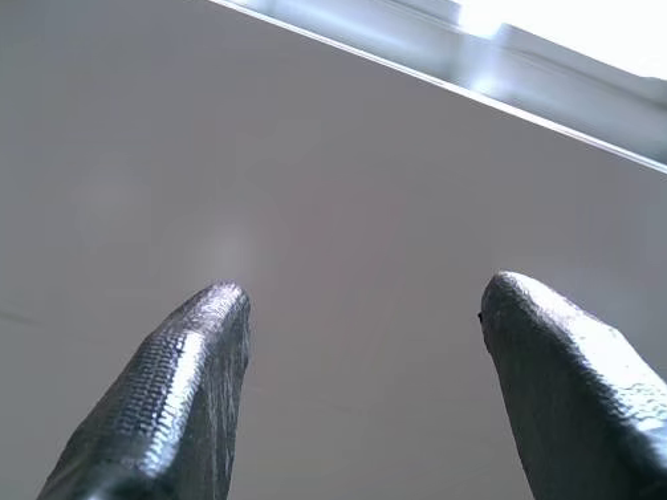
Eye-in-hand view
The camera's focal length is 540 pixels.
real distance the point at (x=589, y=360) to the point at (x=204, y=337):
0.051 m.
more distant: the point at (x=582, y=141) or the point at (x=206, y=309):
The point at (x=582, y=141).
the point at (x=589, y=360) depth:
0.068 m.
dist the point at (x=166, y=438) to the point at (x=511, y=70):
0.369 m.
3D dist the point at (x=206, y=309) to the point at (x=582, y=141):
0.302 m.
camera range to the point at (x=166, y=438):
0.058 m.
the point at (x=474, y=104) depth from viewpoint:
0.316 m.
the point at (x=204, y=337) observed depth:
0.075 m.
